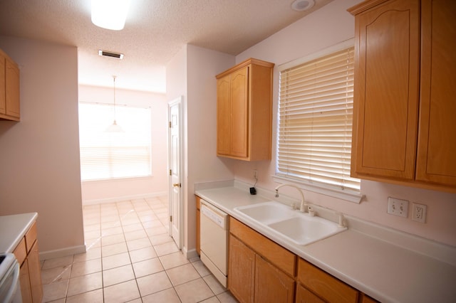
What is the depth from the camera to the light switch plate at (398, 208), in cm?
141.3
